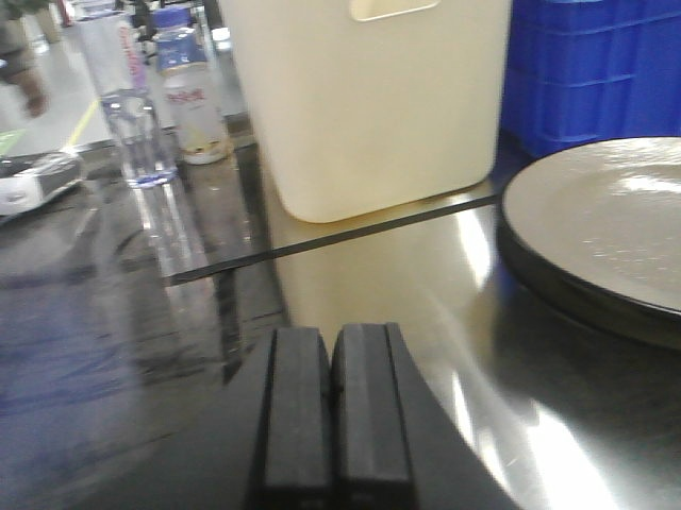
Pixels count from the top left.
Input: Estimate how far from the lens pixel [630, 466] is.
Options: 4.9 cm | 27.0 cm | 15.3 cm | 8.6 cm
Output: 27.0 cm
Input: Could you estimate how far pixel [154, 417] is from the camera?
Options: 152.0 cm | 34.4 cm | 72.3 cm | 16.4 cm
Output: 34.4 cm
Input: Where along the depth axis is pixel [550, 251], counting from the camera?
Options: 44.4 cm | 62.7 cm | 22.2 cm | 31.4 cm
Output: 31.4 cm
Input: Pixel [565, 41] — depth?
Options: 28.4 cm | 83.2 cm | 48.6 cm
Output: 48.6 cm
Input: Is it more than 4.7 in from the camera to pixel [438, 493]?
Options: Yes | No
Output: No
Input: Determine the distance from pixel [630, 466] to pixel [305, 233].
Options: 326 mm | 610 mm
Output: 326 mm
